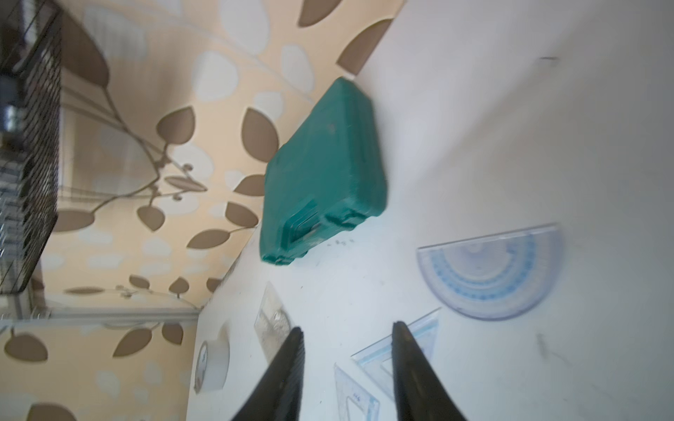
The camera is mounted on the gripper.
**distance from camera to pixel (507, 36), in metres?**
0.213 metres.

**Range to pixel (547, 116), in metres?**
0.175 metres.

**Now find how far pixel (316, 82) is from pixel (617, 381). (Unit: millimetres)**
462 millimetres.

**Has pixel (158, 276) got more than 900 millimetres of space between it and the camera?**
Nope.

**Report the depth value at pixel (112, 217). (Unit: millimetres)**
509 millimetres.

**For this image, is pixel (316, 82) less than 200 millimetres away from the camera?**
Nope.

